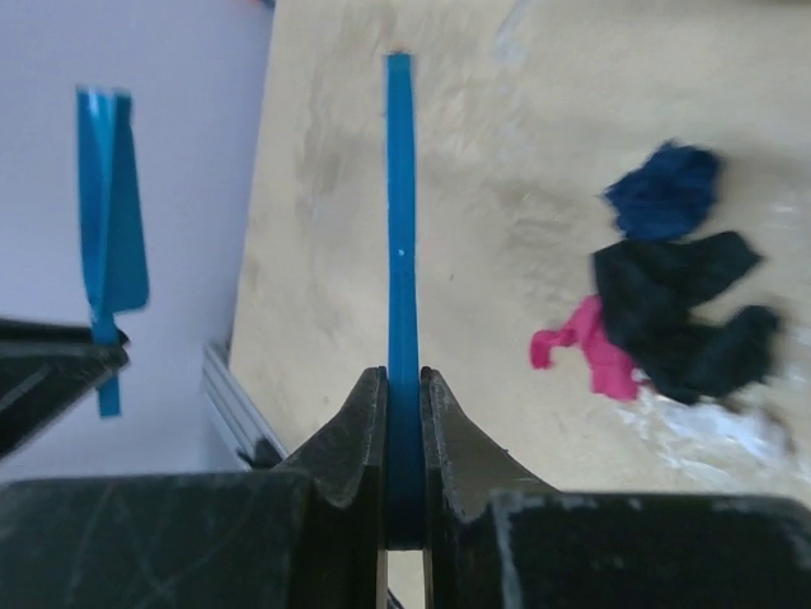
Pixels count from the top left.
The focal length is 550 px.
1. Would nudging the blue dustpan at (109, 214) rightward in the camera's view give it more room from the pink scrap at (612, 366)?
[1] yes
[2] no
2
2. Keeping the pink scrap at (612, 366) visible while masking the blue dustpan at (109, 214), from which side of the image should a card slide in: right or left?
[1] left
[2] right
1
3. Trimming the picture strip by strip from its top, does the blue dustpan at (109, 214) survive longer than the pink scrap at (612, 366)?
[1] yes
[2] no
2
